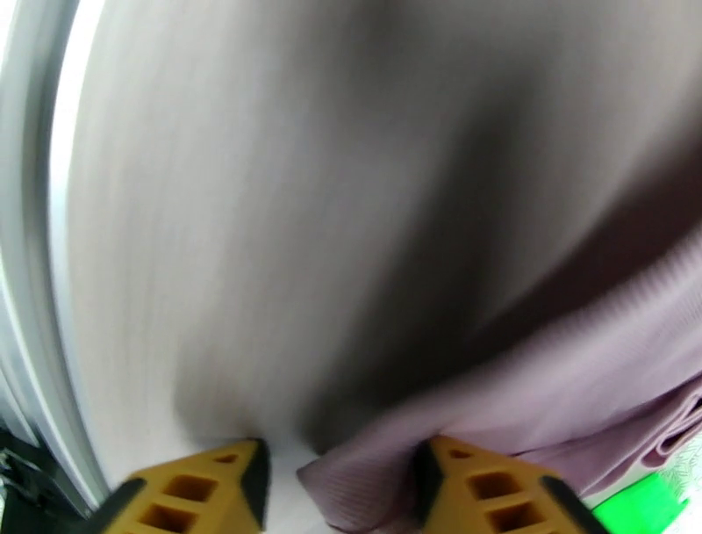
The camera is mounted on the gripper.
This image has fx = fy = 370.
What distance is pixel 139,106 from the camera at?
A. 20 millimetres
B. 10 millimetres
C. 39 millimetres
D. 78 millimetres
C. 39 millimetres
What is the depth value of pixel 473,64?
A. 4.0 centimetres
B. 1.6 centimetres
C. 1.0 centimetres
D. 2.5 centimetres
A. 4.0 centimetres
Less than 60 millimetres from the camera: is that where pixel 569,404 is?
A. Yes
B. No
B. No
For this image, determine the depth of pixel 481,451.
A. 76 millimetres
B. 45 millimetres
A. 76 millimetres
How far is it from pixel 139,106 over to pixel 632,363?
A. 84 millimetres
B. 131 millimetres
B. 131 millimetres
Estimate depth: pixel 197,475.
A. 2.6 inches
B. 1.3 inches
A. 2.6 inches
